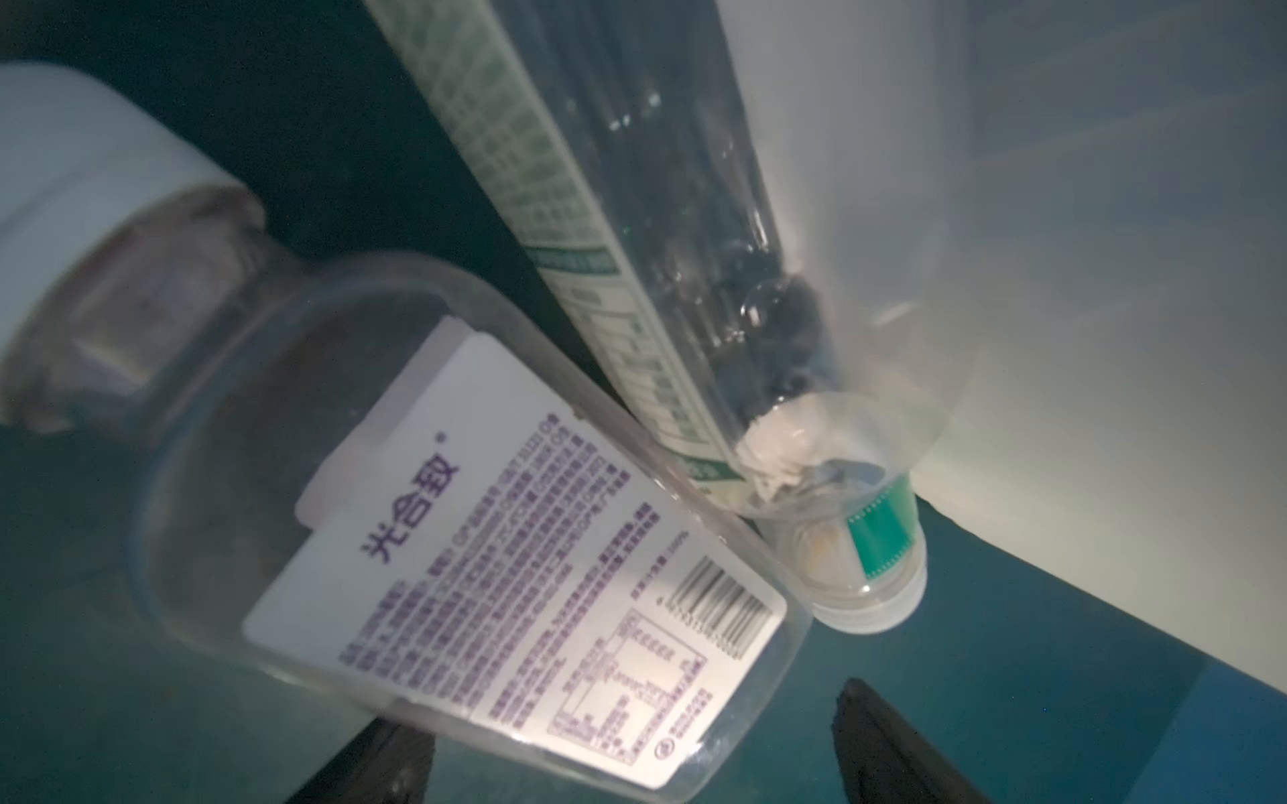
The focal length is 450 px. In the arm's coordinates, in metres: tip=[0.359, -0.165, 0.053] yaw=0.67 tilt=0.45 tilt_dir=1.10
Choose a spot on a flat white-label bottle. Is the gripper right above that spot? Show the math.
Flat white-label bottle: pixel (488, 557)
Going straight down, the gripper lands at: (629, 701)
Offset right in the picture ≈ -0.026 m
Offset up in the picture ≈ 0.038 m
Picture right, in the arm's axes = (cos(yaw), sin(yaw)) = (cos(0.67), sin(0.67)) = (0.784, 0.621)
Picture up, in the arm's axes = (-sin(yaw), cos(yaw)) = (-0.621, 0.784)
Move = offset right × picture right + offset up × picture up = -0.026 × (0.784, 0.621) + 0.038 × (-0.621, 0.784) = (-0.044, 0.014) m
Target = tip + move = (0.359, -0.165) + (-0.044, 0.014) = (0.315, -0.151) m
Length of the move = √((-0.044)² + 0.014²) = 0.046 m
Lined up (within 0.02 m)? 0.046 ≥ 0.02, so no
